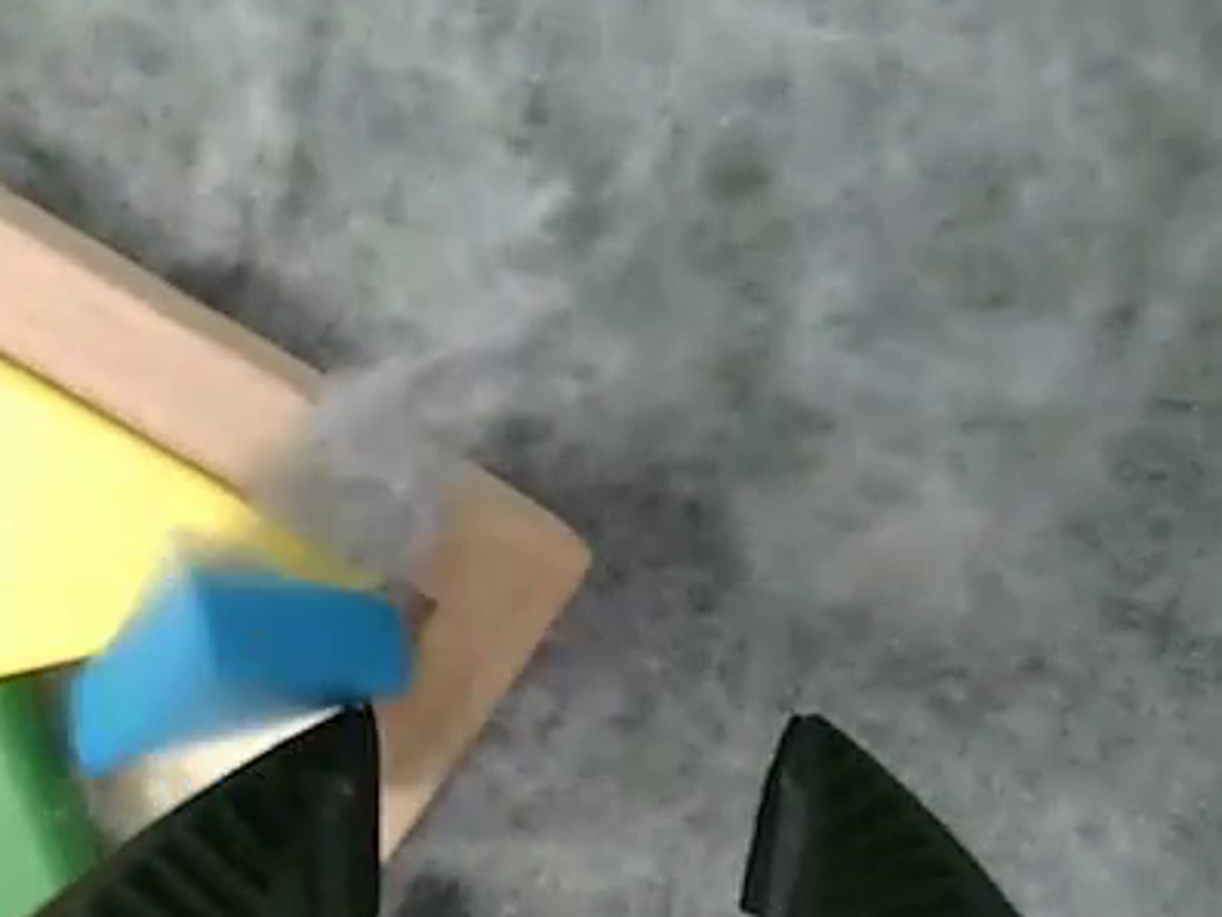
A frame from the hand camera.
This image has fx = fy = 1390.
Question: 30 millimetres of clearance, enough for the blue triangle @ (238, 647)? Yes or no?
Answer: Yes.

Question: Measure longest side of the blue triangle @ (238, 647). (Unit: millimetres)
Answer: 30 millimetres.

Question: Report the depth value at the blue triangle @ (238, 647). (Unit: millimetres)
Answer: 107 millimetres.

